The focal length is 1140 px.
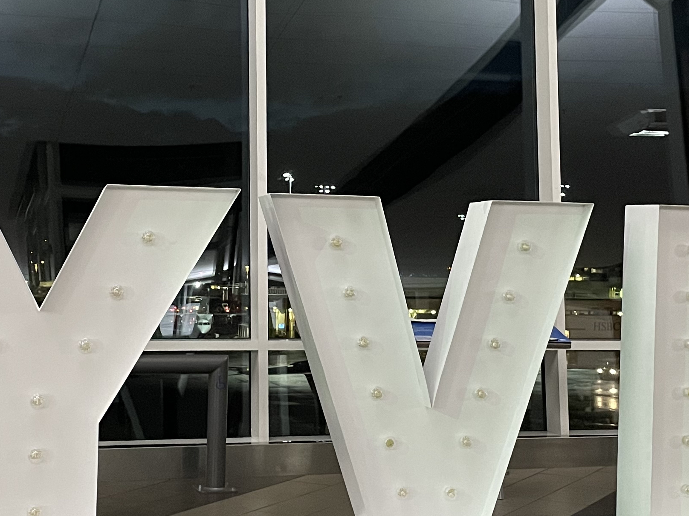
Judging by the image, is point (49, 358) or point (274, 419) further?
point (274, 419)

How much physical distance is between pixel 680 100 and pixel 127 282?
528 cm

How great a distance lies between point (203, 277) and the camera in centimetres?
714

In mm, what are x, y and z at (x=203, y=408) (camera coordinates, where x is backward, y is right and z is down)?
(-7048, -877, 936)

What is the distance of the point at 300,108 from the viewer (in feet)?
24.2

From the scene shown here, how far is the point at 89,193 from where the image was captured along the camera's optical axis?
6996 millimetres

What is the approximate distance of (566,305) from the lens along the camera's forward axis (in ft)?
25.3

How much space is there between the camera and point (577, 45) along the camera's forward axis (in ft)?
26.2

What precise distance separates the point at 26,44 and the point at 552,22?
3.45m

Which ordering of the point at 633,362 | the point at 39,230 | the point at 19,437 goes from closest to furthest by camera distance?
the point at 19,437
the point at 633,362
the point at 39,230

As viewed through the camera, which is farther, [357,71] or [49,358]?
[357,71]

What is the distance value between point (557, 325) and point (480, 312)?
120 inches

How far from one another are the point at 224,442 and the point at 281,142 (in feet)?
6.46

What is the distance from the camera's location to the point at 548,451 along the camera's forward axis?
24.8 ft

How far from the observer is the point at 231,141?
725cm

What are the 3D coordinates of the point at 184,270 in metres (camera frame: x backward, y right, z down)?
(-4.15, -0.58, 0.05)

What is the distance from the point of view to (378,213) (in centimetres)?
444

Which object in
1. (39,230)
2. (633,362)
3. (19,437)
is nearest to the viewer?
(19,437)

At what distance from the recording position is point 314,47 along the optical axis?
24.4 ft

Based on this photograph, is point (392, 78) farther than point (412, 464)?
Yes

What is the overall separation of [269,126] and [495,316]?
316 centimetres

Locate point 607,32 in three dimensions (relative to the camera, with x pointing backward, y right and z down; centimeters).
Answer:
(-806, 185, -159)

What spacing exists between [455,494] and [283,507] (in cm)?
168
